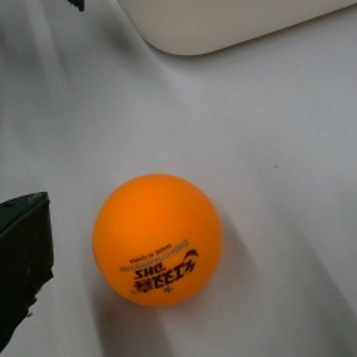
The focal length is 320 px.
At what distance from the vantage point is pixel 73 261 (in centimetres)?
12.3

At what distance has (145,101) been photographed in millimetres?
162

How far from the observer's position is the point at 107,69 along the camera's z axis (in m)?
0.176

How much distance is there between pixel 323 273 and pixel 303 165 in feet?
0.147

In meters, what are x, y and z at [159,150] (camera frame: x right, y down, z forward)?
(-0.008, -0.012, 0.146)

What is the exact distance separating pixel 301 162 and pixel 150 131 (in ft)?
0.224

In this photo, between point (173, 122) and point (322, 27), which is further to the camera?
point (322, 27)

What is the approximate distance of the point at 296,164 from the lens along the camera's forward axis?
13.7 centimetres

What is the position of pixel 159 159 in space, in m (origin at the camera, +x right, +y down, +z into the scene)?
(-0.008, -0.008, 0.144)

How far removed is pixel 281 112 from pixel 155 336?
11.1 cm

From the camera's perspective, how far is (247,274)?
0.378ft

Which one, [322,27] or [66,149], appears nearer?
[66,149]

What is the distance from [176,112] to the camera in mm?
157

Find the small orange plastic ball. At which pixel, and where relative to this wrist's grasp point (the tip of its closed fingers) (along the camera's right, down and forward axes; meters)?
[157,240], offset (-0.014, 0.010, -0.028)

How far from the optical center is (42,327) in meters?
0.111

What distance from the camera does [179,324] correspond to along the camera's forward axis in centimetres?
10.8

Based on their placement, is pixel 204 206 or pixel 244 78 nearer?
pixel 204 206

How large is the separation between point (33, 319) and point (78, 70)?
0.127 m
